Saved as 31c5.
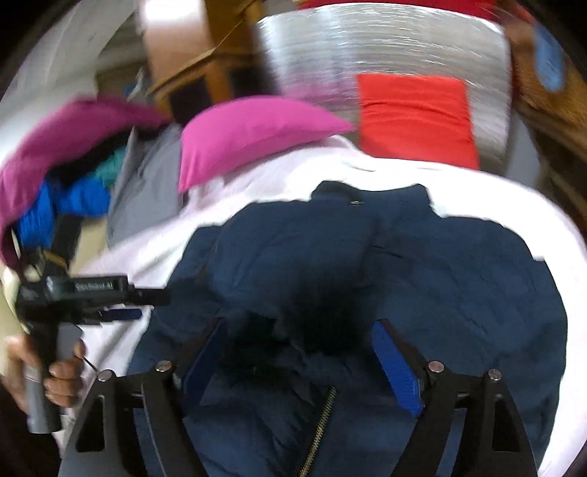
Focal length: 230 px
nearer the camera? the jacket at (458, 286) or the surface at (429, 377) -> The nearer one is the surface at (429, 377).
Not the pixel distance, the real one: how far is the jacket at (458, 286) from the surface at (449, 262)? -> Straight line: 3.2 centimetres.
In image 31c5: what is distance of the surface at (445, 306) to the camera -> I'd estimate 17.9 centimetres.
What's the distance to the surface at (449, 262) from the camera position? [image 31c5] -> Somewhere near 20.7 centimetres.
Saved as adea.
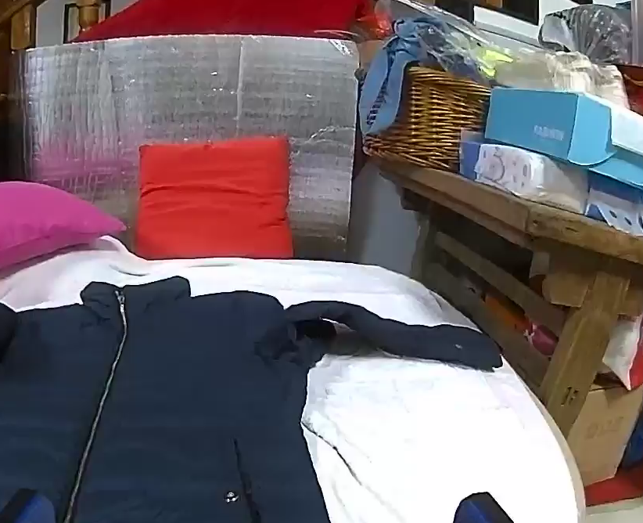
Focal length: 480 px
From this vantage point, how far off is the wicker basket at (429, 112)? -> I'd say 98.0 centimetres.
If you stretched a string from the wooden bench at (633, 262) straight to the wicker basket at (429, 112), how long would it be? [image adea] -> That's roughly 50.5 centimetres.
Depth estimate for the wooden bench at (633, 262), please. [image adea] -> Around 73.4 centimetres.
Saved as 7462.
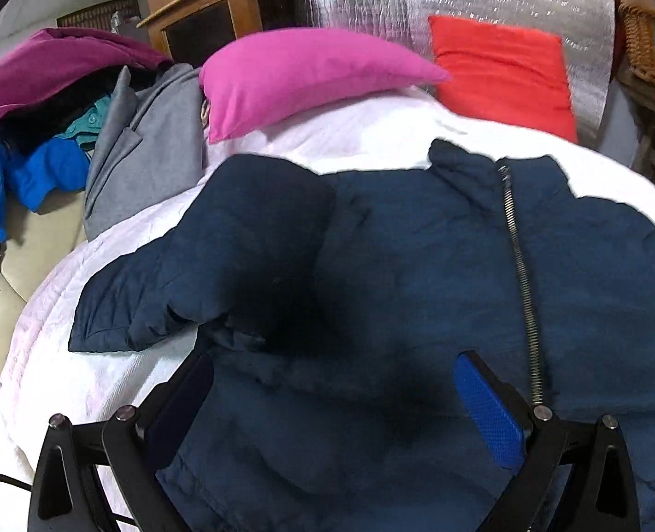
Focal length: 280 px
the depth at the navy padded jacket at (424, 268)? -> Looks like 21.2 centimetres.
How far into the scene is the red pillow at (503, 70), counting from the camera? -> It's 47.4 centimetres away.
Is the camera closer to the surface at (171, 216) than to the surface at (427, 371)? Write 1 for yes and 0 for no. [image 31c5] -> 0
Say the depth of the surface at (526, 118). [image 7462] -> 46.7 centimetres or so.
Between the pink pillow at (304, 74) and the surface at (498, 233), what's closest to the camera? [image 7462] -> The surface at (498, 233), by the look of it.
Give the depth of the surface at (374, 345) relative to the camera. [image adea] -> I'd say 73.9 centimetres.
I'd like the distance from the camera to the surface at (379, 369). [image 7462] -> That's 16.2 centimetres.
